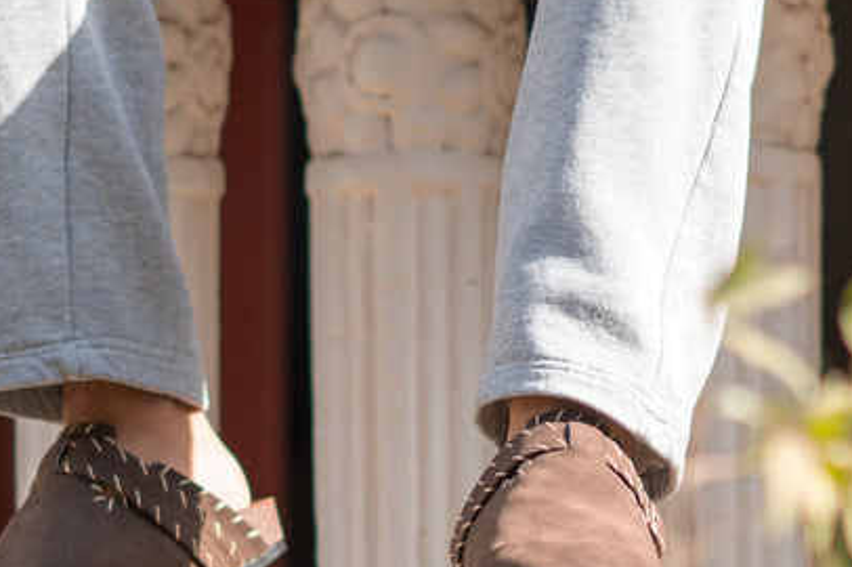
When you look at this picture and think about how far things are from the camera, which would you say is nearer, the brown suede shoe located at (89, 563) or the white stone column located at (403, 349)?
the brown suede shoe
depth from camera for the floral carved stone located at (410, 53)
256 centimeters
